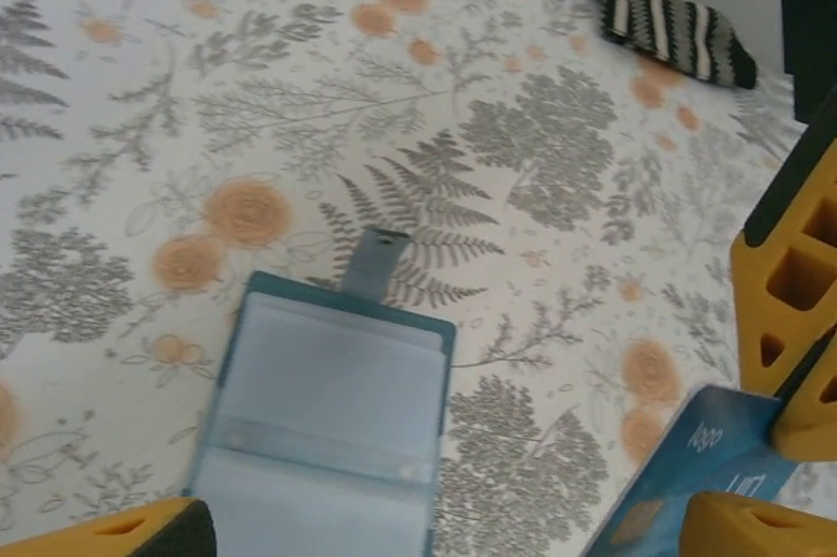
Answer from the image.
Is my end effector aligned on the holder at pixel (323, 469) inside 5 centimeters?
no
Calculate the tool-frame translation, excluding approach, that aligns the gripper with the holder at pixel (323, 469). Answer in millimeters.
49 millimeters to the left, then 92 millimeters down
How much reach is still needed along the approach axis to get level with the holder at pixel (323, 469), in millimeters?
about 119 millimeters
